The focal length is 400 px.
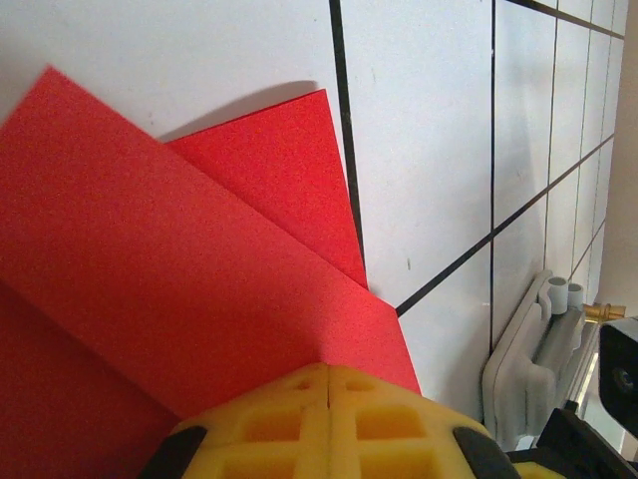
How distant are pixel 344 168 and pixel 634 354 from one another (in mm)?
128

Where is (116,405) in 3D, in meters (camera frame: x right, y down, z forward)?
(-0.032, 0.026, 0.062)

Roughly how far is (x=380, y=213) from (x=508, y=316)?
0.480ft

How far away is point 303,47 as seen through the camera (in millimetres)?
83

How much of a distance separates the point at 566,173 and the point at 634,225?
0.320 m

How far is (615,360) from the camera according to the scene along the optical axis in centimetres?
14.9

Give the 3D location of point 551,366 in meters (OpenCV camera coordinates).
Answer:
(0.125, 0.067, 0.209)

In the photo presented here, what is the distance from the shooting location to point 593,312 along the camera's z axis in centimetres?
26.1

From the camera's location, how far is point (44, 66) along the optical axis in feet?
0.165

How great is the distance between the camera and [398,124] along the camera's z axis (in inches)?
4.45

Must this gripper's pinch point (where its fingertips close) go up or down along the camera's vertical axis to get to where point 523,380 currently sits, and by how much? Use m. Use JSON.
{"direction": "down", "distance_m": 0.034}

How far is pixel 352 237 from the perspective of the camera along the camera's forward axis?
3.97 inches

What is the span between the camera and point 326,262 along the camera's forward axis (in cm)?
9.2

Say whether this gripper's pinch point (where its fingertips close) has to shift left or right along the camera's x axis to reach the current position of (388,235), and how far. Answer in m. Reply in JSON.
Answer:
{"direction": "right", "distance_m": 0.019}

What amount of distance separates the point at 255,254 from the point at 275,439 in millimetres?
34

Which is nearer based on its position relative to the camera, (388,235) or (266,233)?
(266,233)

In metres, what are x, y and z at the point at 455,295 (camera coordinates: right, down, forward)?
(0.055, 0.022, 0.158)

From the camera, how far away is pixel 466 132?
148 millimetres

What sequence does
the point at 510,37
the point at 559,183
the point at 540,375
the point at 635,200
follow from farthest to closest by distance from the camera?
the point at 635,200, the point at 559,183, the point at 540,375, the point at 510,37

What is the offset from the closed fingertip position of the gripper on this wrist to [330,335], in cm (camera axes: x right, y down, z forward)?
(0.2, -1.2, 0.2)

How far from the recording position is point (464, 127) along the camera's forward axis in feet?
0.479

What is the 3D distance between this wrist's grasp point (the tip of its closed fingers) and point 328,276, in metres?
0.026

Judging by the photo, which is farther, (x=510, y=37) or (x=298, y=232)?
(x=510, y=37)

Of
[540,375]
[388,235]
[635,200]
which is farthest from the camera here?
[635,200]

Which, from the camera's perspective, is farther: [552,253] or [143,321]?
[552,253]

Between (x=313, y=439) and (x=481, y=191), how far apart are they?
13.8 cm

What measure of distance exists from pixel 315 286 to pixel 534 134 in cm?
18.6
